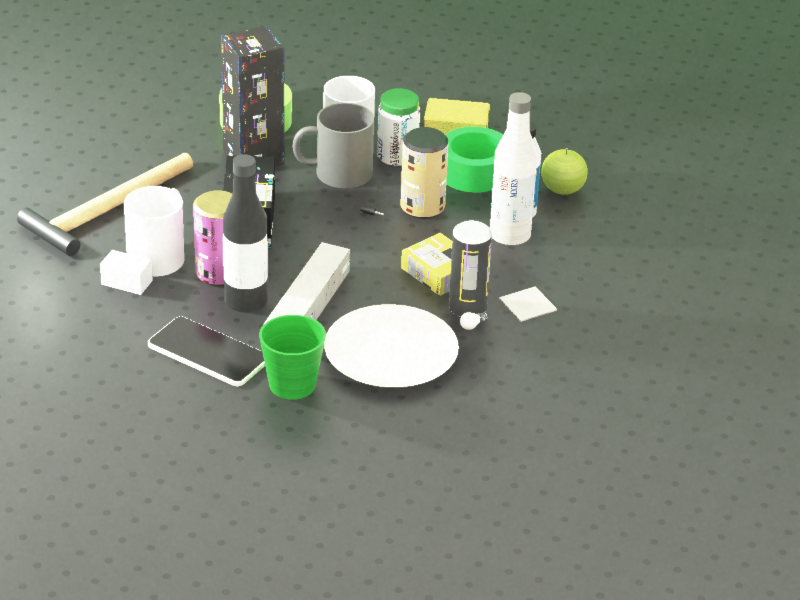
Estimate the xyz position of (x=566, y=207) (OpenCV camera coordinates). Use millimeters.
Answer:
(248, -138, 3268)

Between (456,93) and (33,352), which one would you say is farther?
(456,93)

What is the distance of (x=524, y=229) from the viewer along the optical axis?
317.8 centimetres

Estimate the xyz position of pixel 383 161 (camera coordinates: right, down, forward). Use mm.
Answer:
(-25, -210, 3339)

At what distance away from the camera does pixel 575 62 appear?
360.6 centimetres

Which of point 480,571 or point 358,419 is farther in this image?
point 358,419

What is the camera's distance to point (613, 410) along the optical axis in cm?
289.3

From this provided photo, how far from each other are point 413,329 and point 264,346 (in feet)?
0.84

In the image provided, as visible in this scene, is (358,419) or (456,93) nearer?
(358,419)

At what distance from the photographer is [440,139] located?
3182 mm

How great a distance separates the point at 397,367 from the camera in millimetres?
2945

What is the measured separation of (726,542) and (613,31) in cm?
124.5

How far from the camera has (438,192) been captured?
126.41 inches

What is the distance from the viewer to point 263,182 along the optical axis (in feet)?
10.40

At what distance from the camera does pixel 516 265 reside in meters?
3.15

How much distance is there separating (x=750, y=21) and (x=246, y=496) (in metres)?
1.46

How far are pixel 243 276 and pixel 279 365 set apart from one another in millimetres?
201
